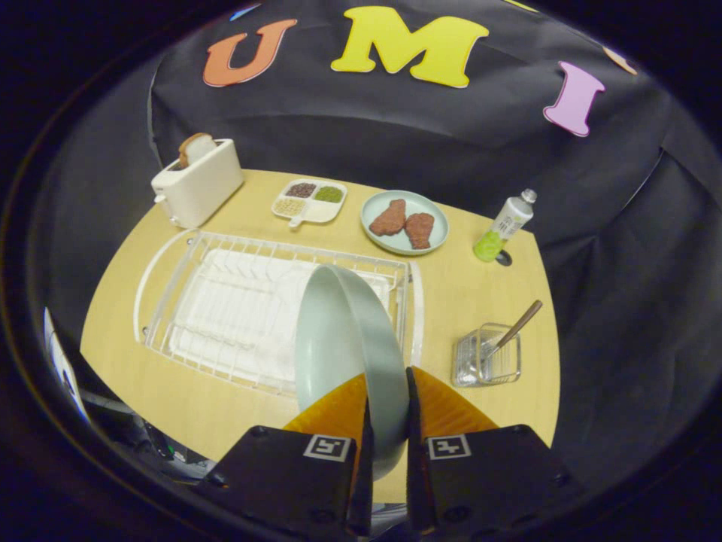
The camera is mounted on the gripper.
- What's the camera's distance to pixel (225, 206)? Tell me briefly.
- The depth is 551 mm.
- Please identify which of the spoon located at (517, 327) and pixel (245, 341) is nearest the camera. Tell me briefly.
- The spoon located at (517, 327), it seems.
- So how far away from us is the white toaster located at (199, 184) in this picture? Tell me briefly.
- Maybe 405 mm.
